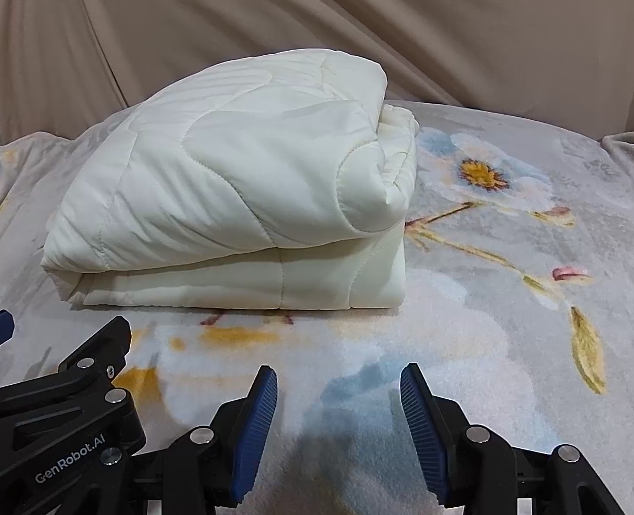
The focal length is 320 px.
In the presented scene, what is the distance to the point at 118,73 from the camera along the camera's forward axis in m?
0.501

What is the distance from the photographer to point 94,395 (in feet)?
0.249

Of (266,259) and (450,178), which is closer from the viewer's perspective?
(266,259)

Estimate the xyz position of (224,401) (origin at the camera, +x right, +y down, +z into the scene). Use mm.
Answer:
(-48, 72, 147)

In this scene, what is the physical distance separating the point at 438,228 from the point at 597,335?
0.495 ft

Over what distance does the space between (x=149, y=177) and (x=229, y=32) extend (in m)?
0.470

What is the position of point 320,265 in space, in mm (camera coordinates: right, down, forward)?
(2, 4, 164)

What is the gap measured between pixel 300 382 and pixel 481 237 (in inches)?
7.13

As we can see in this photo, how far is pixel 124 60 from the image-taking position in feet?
1.592

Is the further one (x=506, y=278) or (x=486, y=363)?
(x=506, y=278)

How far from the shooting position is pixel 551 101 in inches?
16.40

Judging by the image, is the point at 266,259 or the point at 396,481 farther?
the point at 266,259

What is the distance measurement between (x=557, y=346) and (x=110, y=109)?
32.69 inches

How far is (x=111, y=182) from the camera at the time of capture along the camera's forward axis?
0.144 metres

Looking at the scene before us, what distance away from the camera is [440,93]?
1.543ft

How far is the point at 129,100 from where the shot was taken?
1.793 ft

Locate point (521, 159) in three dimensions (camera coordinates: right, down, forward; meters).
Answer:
(0.254, -0.132, 0.335)

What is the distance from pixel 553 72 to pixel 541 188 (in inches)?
12.39

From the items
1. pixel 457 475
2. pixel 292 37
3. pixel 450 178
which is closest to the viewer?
pixel 457 475

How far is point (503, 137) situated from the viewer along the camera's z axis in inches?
14.81

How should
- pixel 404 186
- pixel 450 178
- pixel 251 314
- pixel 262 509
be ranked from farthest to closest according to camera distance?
1. pixel 450 178
2. pixel 251 314
3. pixel 404 186
4. pixel 262 509

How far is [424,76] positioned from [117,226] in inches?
19.99

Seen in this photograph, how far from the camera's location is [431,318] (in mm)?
178
